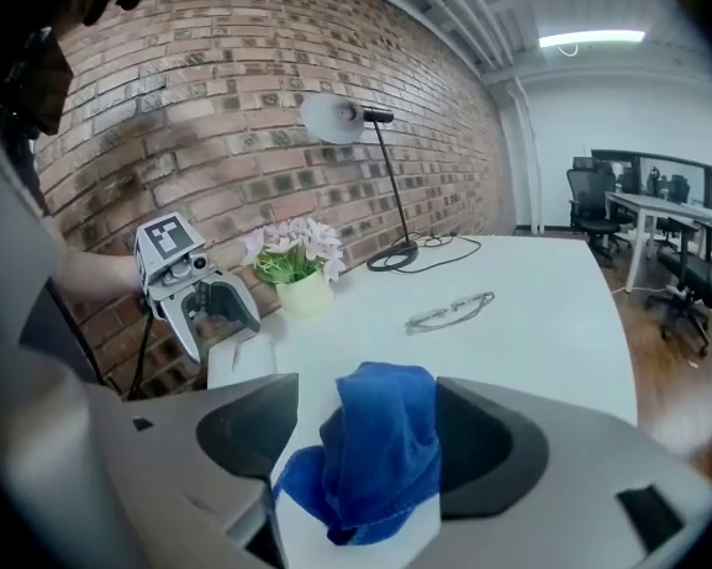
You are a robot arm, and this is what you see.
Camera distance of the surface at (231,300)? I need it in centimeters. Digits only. 25
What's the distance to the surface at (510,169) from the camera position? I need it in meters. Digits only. 2.21
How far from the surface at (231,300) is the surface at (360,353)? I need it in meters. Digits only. 0.20
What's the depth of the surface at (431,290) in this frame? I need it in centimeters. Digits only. 33
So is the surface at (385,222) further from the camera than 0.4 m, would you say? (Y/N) Y
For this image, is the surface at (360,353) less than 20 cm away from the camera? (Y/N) N
